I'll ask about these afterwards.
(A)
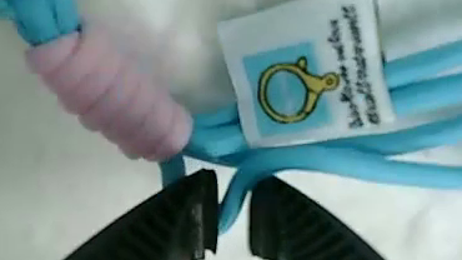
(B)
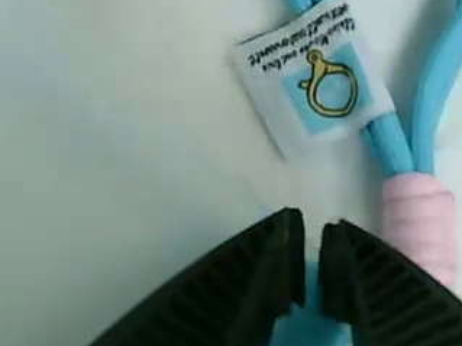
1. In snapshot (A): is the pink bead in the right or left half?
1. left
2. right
1
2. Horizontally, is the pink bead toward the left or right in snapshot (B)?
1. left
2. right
2
